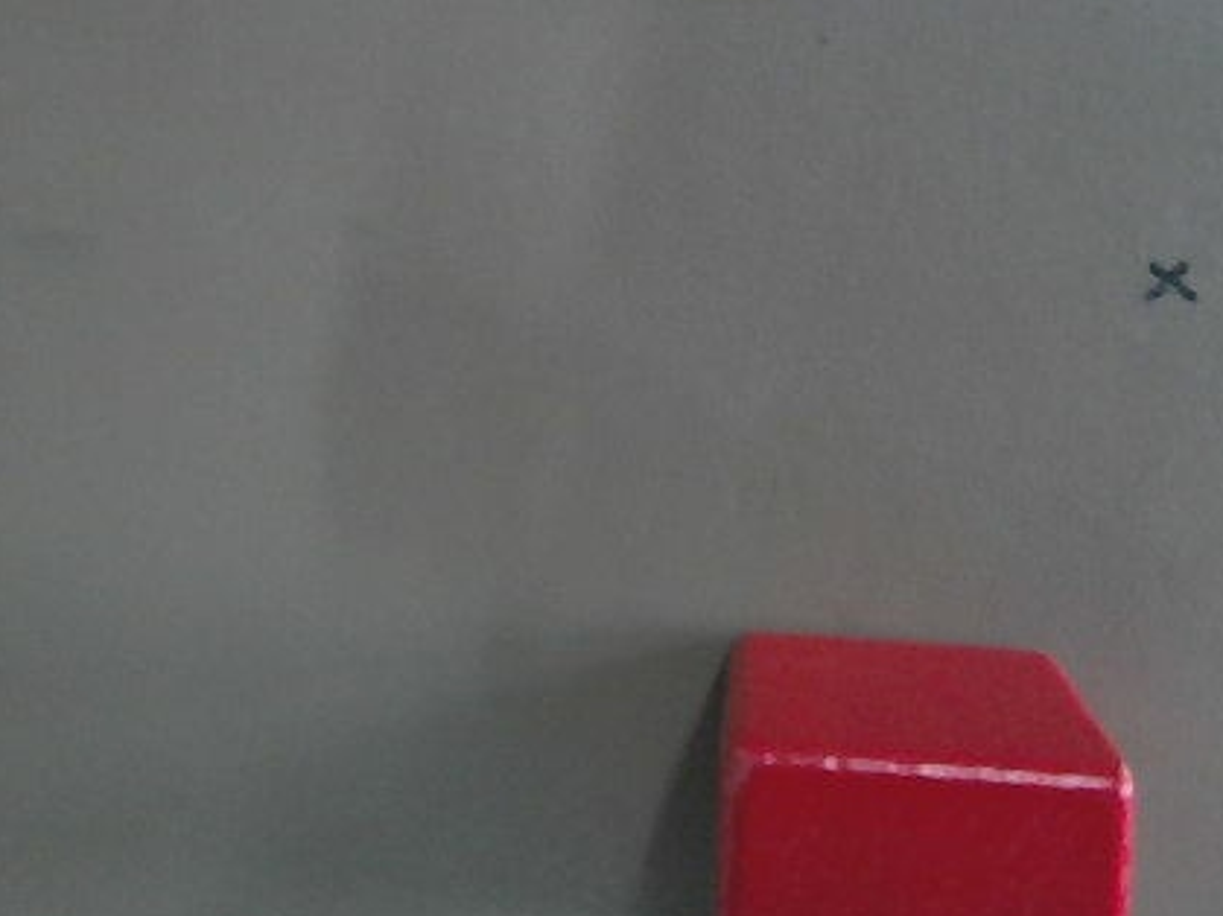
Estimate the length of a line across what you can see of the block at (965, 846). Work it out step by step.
Actual span ≈ 4.8 cm
Opposite edges: (722, 839), (1128, 851)
Span in the image = sqrt((1128 - 722)^2 + (851 - 839)^2) = 406 px
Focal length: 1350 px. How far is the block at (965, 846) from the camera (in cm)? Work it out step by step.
Depth = focal length * actual span / span in the image = 1350 * 4.8 / 406 = 16.0 cm
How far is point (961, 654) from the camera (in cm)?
20.4
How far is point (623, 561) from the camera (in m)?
0.213
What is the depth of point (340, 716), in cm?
21.7
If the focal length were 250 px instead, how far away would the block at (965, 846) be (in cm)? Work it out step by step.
Depth = focal length * actual span / span in the image = 250 * 4.8 / 406 = 3.0 cm
